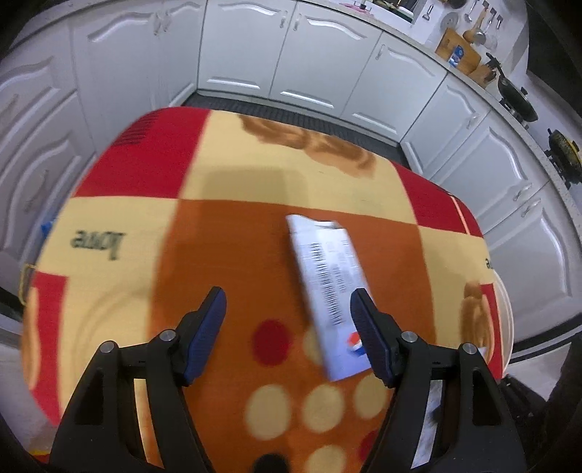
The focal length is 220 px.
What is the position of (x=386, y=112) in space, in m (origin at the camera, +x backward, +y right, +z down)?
(-1.147, 0.617, -0.782)

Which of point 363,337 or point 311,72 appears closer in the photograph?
point 363,337

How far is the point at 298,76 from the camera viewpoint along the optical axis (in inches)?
40.26

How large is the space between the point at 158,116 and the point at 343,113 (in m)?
1.266

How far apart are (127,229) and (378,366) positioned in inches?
7.60

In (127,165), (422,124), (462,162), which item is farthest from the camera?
(422,124)

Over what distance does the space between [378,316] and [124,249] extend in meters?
0.178

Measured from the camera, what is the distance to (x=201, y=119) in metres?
0.234

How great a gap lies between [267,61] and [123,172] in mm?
1182

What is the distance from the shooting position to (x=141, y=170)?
18.0 cm

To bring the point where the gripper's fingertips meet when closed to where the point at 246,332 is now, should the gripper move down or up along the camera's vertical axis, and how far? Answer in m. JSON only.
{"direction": "down", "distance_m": 0.029}

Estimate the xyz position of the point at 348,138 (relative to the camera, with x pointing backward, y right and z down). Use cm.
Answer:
(-123.9, 36.8, -60.7)

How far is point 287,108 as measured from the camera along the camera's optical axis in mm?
1213

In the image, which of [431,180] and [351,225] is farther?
[431,180]

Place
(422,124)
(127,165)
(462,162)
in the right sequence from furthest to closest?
(422,124) > (462,162) > (127,165)

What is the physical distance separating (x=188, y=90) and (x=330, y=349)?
1.363 m

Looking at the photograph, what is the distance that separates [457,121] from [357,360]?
1250 millimetres

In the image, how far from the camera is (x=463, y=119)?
0.738 m

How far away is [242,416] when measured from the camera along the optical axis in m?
0.109

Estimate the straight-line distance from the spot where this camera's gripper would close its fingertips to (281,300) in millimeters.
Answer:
29

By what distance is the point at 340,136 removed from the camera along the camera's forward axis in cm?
122.4

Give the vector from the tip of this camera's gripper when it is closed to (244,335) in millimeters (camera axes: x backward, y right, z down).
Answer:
(-8, -29, 31)

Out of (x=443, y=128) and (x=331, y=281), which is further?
(x=443, y=128)

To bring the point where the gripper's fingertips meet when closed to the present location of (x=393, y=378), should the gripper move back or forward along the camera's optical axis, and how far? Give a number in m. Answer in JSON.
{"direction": "back", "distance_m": 0.071}

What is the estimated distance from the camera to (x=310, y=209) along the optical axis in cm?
20.4

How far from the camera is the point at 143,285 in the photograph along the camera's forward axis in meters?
0.135

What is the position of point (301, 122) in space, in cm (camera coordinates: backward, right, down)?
(-119.1, 8.1, -67.2)
